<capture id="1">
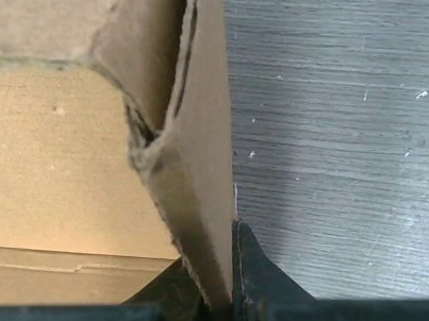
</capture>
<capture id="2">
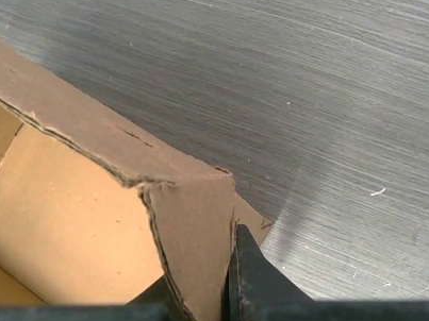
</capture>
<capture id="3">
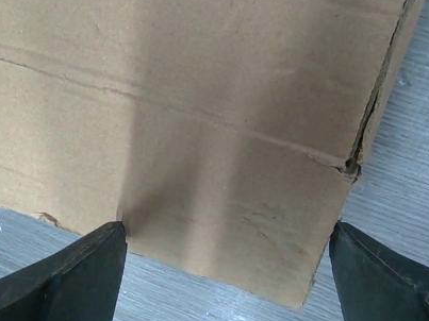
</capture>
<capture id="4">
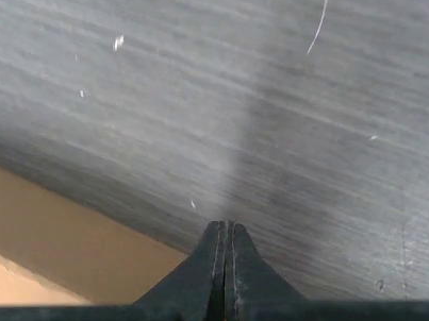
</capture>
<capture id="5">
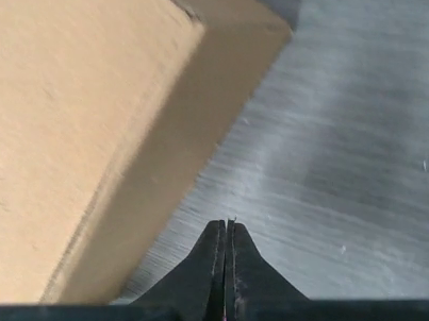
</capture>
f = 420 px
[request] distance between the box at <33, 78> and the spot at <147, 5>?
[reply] 2.1 in
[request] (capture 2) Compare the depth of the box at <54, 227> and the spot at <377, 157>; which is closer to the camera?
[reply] the spot at <377, 157>
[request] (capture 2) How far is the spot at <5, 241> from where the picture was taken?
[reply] 15.9 in
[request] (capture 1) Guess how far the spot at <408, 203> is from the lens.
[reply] 7.8 in
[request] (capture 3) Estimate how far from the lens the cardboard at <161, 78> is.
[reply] 5.1 in
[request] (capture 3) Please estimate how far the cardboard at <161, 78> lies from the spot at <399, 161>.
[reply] 4.3 in
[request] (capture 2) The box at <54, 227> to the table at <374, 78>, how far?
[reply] 12.2 in
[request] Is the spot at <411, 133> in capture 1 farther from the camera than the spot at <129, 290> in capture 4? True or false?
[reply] true
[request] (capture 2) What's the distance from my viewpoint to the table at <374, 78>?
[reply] 13.1 in
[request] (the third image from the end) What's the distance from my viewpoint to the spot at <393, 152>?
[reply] 6.9 in
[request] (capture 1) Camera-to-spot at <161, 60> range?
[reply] 2.9 in
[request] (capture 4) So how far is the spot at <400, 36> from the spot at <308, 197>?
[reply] 2.8 in
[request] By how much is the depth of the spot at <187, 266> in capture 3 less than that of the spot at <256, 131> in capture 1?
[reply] 2.6 in
